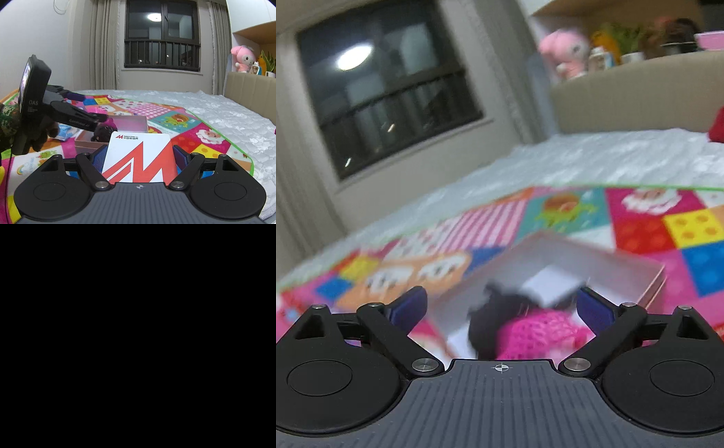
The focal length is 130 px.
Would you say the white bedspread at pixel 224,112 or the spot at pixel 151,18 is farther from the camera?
the spot at pixel 151,18
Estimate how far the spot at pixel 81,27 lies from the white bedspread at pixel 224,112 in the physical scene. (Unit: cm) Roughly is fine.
approximately 213 cm
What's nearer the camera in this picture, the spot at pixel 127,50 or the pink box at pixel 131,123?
the pink box at pixel 131,123
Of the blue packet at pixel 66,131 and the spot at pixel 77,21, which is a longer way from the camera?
the spot at pixel 77,21
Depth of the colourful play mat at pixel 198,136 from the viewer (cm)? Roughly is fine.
approximately 46 cm
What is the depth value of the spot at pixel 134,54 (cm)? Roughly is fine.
approximately 213 cm
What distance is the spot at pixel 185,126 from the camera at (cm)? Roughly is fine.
approximately 54 cm
